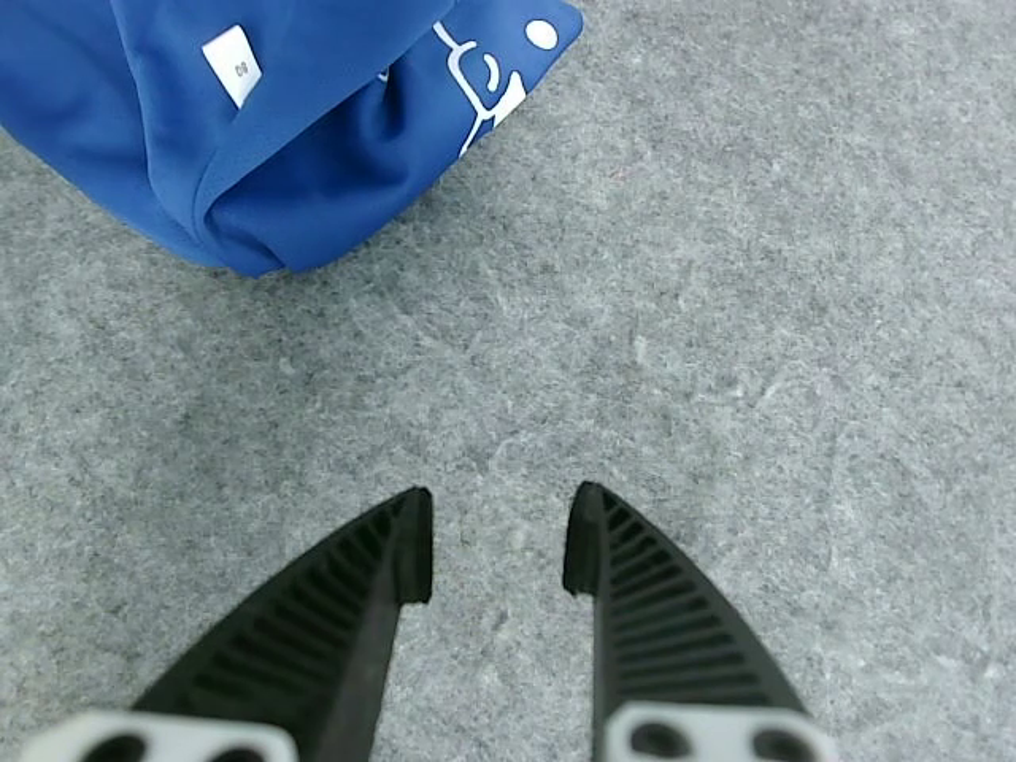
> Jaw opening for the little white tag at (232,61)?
1.1 centimetres
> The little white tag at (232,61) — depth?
19.4 centimetres
